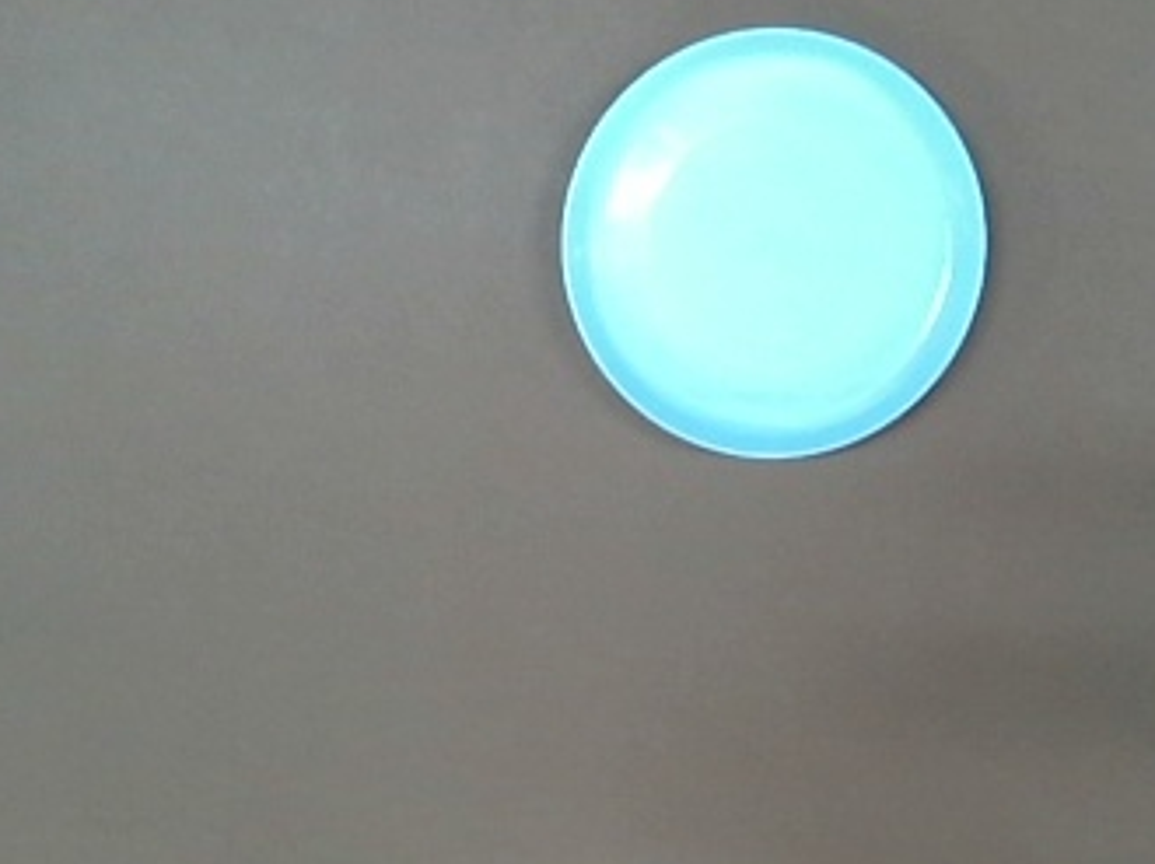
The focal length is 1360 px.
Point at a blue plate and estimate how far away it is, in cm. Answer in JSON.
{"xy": [775, 232], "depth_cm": 60.5}
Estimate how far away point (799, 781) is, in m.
0.66
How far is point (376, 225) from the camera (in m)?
0.62
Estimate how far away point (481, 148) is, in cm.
61.2
